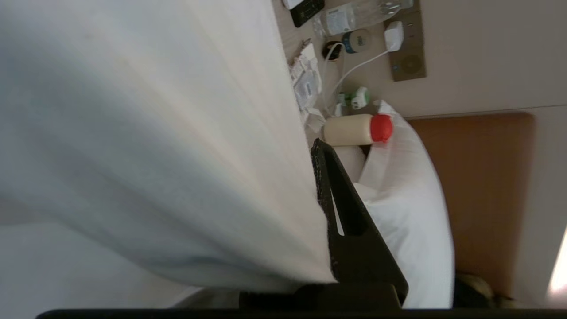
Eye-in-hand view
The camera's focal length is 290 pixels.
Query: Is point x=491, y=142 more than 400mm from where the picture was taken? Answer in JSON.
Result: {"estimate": true}
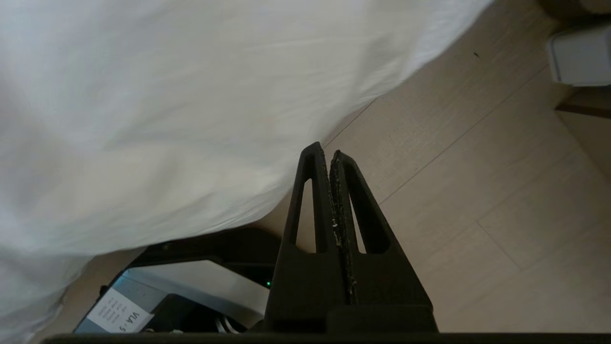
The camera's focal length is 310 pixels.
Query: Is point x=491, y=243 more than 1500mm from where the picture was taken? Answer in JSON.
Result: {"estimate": false}
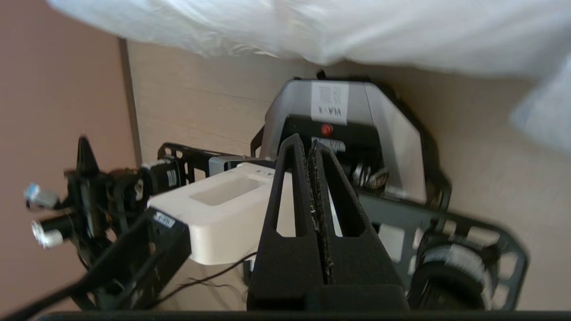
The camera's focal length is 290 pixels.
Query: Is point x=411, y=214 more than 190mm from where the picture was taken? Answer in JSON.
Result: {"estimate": true}
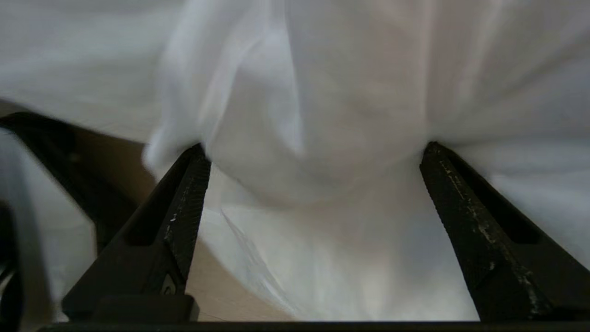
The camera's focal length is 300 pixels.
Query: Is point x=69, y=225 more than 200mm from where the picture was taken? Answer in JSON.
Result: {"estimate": true}
